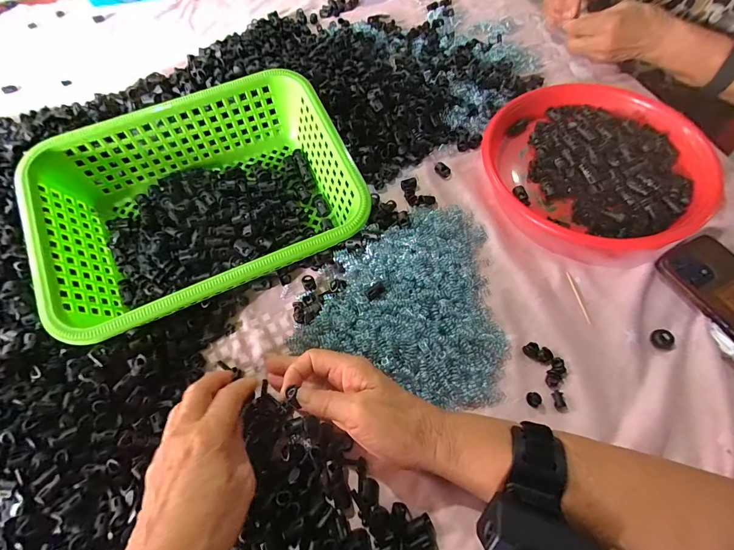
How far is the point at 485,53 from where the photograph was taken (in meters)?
0.546

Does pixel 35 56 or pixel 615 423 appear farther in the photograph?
pixel 35 56

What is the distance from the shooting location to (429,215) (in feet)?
1.369

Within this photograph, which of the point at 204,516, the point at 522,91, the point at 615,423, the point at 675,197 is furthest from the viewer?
the point at 522,91

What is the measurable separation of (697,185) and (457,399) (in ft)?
1.211

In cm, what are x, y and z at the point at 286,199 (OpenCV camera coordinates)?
(-9.4, -8.8, 41.5)

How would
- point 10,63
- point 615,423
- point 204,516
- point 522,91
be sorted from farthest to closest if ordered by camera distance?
point 10,63 → point 522,91 → point 615,423 → point 204,516

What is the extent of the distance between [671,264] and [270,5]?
78.4cm

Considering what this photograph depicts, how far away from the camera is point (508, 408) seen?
0.325 meters

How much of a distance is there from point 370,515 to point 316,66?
1.806 ft

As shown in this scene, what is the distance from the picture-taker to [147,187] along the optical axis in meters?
0.423

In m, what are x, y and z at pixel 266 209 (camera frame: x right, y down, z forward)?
(-0.113, -0.074, 0.401)

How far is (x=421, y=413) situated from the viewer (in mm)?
267

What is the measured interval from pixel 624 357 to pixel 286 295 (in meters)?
0.343

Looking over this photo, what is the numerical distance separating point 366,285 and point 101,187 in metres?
0.325

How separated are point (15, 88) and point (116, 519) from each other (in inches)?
29.57

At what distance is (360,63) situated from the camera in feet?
1.695

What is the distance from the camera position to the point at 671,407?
0.317m

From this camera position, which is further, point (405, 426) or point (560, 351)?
point (560, 351)

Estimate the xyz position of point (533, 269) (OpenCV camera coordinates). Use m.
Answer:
(0.179, -0.006, 0.383)

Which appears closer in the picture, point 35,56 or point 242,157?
point 242,157

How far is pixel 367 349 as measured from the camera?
34.2 centimetres

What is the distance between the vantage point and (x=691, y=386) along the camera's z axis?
1.049 feet
